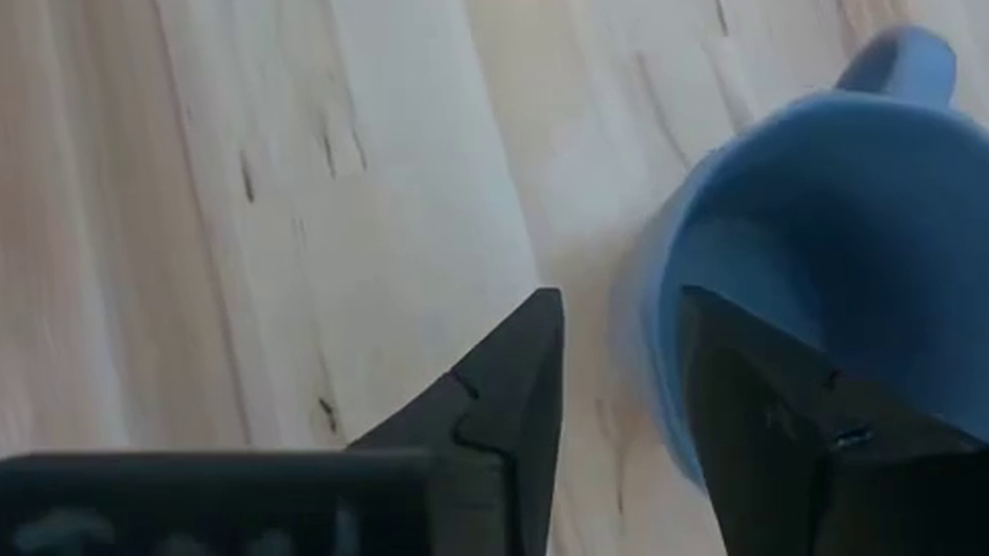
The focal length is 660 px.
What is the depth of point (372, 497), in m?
0.04
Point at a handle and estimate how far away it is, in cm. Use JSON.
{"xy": [904, 68], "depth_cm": 13.9}
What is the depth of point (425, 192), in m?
0.21
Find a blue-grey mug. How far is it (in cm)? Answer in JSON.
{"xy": [867, 225], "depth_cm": 16.7}
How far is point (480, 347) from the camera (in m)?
0.08
